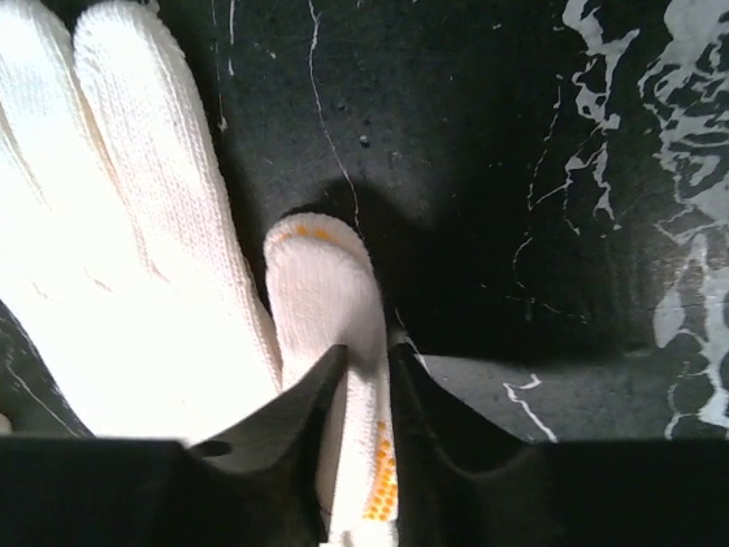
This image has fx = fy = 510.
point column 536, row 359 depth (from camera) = 5 inches.
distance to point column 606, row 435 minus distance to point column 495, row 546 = 4 inches.
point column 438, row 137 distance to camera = 5 inches.
